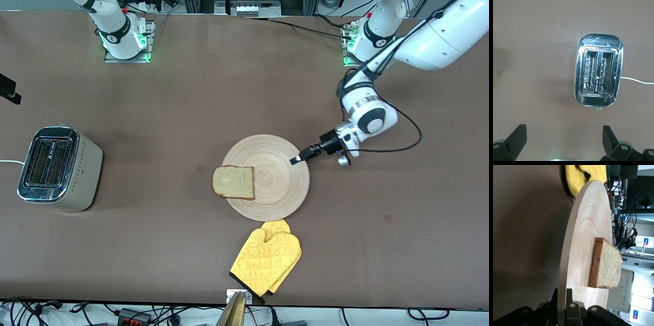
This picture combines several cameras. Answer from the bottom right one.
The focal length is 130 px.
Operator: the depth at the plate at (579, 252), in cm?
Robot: about 22.6cm
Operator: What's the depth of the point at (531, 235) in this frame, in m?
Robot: about 0.189m
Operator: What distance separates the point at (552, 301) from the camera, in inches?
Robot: about 5.1in
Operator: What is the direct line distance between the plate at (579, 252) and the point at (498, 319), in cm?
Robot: about 15.2cm
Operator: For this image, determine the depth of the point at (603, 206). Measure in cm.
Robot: about 27.8cm
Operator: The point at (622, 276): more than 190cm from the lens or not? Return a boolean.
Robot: false
